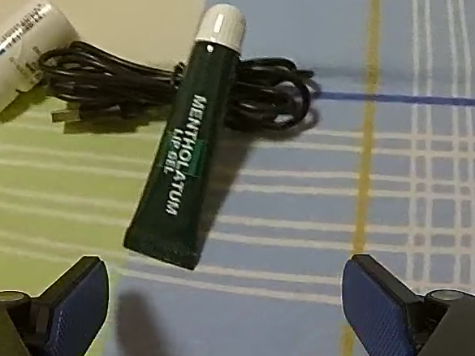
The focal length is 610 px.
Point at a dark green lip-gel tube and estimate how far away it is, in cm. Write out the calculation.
Location: (168, 217)
Edge pixels: (158, 258), (233, 7)
Apparent size = √((233 - 158)² + (258 - 7)²) = 262 px
True size ≈ 8.4 cm
Depth = focal length × true size / apparent size = 610 × 8.4 / 262 = 19.6 cm
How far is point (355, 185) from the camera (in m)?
0.191
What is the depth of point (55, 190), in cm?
20.9
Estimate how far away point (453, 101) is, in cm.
20.4
